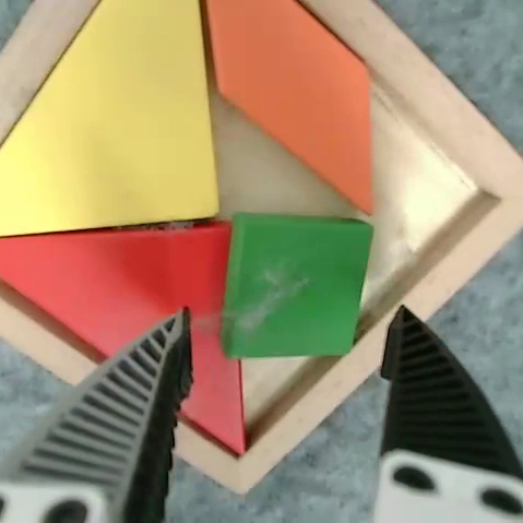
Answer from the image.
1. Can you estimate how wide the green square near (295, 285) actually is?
About 3.5 centimetres.
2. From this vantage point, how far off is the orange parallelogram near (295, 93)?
About 11.4 centimetres.
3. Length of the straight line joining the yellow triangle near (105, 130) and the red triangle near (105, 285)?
About 4.0 centimetres.
